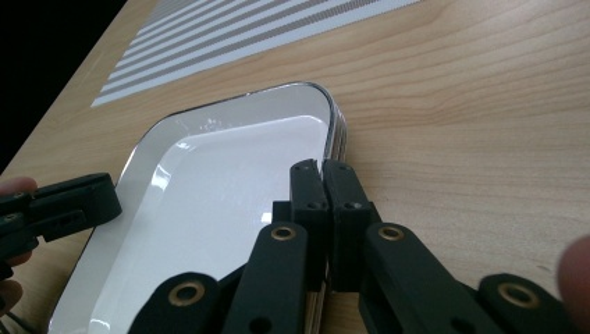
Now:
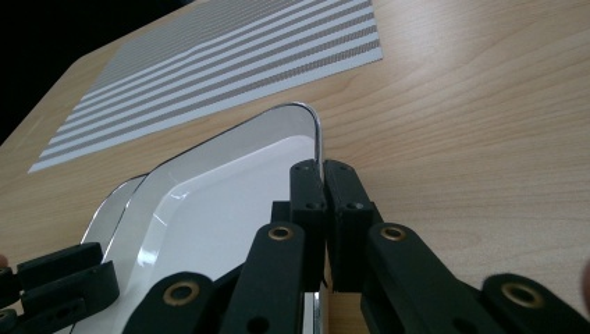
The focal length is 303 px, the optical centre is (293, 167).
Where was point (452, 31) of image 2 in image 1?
out of view
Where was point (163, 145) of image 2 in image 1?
[213, 84]
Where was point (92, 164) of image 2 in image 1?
[145, 102]
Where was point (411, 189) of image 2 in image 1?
[515, 158]
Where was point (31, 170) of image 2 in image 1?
[93, 104]
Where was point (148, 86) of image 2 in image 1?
[200, 20]
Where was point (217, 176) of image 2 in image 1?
[268, 121]
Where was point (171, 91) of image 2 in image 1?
[223, 24]
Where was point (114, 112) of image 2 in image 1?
[167, 47]
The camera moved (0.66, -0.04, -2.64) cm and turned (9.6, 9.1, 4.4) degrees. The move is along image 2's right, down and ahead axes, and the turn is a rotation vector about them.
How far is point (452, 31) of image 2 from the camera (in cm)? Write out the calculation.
In image 1: out of view, so can't triangulate
Depth: about 20.8 cm
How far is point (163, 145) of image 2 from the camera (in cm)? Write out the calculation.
In image 1: (213, 84)
Lens distortion: small
Corrected for the turn = (213, 84) rotated by (-9.6, -9.1, -4.4) degrees = (158, 142)
Disparity in x = 158 - 163 = -5 px, too small to triangulate
Depth: about 28.1 cm
